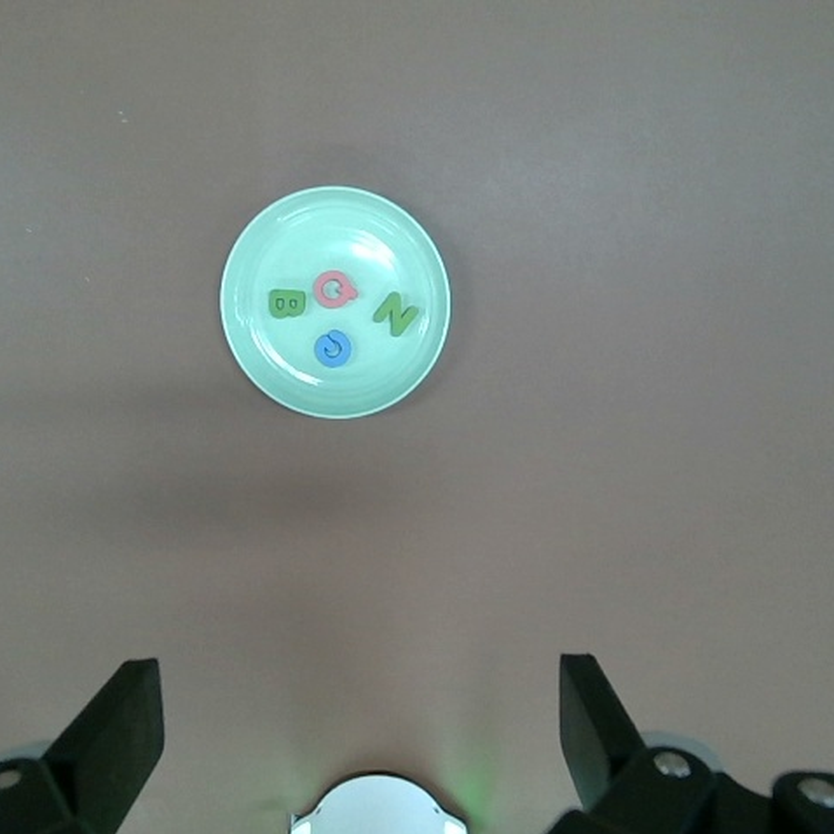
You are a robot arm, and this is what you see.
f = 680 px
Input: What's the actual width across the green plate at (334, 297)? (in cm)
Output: 19.8
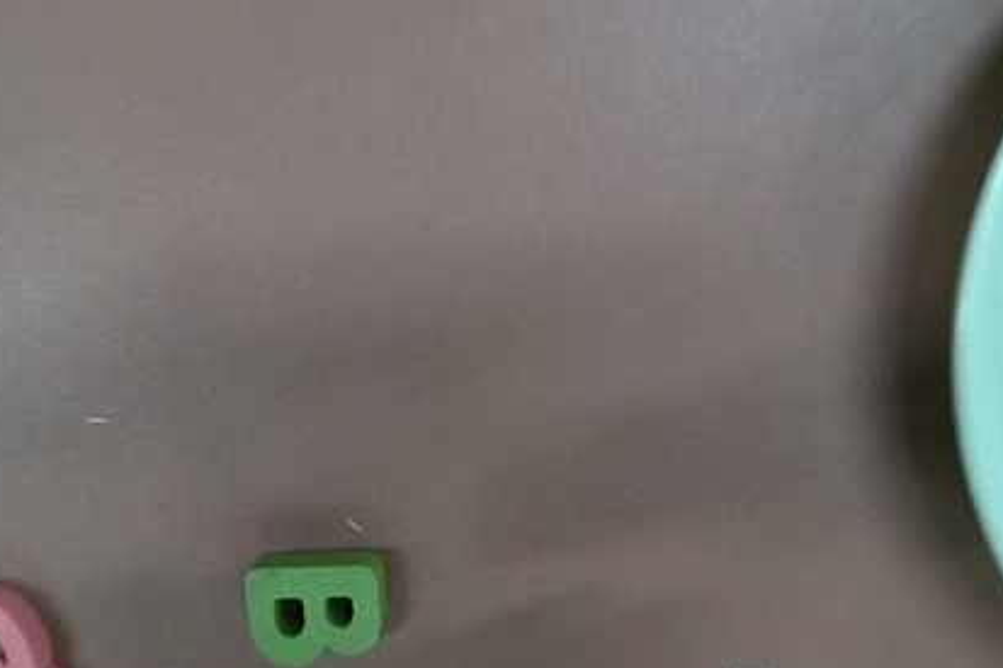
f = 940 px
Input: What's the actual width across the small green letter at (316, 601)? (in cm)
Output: 3.2
